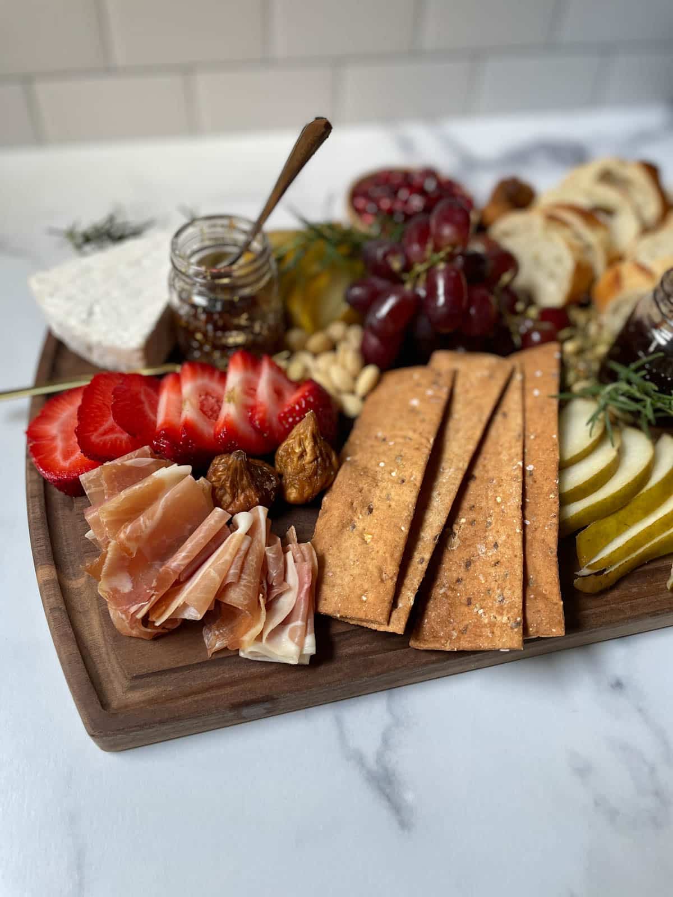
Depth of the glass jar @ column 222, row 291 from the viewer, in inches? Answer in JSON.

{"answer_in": 19.0}

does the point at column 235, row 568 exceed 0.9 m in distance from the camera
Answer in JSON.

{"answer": false}

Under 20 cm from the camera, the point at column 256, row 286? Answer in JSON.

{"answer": false}

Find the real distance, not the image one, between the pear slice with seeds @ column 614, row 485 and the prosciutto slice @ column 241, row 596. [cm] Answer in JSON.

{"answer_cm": 15.3}

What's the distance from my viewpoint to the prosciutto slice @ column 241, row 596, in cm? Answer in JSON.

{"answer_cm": 40.4}

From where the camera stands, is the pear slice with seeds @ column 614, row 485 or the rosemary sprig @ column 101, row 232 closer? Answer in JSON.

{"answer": "pear slice with seeds"}

